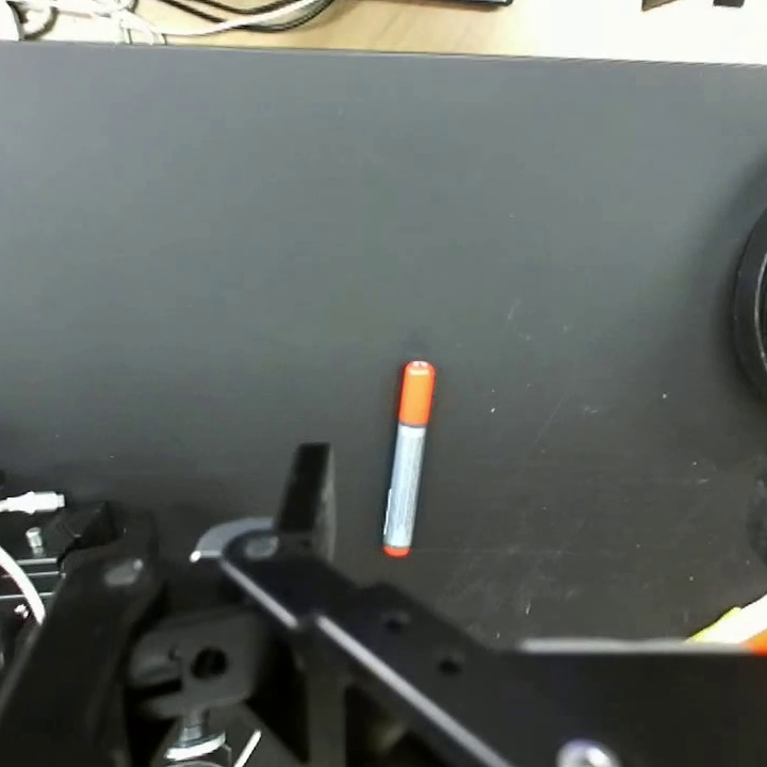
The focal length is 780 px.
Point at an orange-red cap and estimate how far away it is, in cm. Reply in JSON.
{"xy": [419, 374], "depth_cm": 48.0}
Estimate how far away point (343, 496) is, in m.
0.51
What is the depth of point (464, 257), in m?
0.48
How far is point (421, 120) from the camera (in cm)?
44.7
